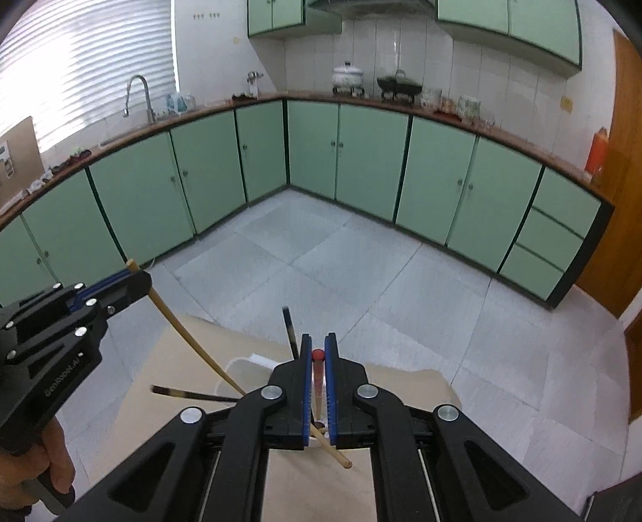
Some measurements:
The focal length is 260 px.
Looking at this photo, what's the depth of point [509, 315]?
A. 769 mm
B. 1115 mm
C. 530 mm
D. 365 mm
B.
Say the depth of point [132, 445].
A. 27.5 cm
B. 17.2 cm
A.
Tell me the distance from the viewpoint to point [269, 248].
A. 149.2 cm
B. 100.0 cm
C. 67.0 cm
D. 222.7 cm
A.
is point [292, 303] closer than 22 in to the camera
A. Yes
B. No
B.
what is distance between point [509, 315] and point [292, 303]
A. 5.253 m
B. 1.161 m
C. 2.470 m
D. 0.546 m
B.
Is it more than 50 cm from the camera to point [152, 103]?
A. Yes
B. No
A.
